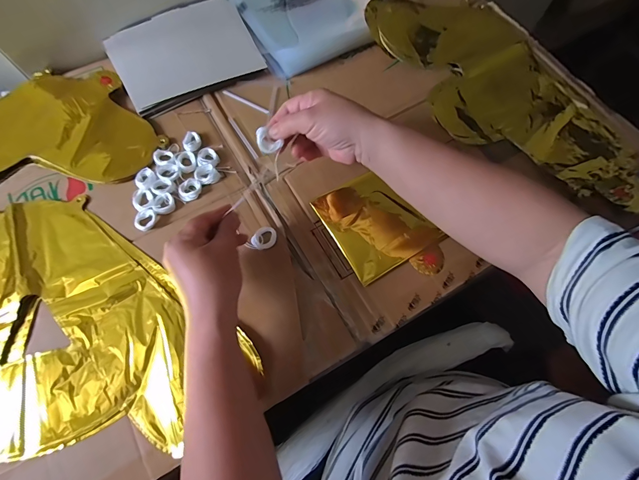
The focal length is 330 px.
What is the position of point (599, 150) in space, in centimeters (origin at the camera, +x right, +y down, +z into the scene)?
(40.4, -12.9, 47.2)

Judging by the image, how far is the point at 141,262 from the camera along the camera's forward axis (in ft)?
1.299

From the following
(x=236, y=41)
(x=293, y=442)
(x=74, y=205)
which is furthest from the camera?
(x=236, y=41)

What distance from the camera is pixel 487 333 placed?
0.561 metres

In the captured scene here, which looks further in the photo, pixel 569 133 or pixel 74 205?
pixel 569 133

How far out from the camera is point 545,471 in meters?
0.226

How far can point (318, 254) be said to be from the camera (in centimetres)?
41.0

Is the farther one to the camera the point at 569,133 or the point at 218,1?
the point at 218,1

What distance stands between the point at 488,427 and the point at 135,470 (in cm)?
33.9

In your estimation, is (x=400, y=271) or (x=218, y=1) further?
(x=218, y=1)

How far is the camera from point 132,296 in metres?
0.379

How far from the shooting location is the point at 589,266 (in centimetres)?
25.9

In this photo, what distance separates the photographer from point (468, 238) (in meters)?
0.333

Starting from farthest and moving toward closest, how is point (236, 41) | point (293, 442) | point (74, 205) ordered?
1. point (236, 41)
2. point (293, 442)
3. point (74, 205)

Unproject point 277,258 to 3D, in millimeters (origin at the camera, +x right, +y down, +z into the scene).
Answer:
(-52, 23, 403)

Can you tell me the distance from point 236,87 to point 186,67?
87mm

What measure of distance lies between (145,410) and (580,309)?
41.4cm

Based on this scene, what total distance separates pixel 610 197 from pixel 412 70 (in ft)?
1.080

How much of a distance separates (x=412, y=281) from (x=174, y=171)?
0.342 meters

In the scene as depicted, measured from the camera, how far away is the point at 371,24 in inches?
19.94

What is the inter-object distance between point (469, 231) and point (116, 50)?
579mm

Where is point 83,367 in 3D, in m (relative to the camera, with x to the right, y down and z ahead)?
(-0.256, 0.138, 0.355)

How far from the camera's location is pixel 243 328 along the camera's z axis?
367 millimetres
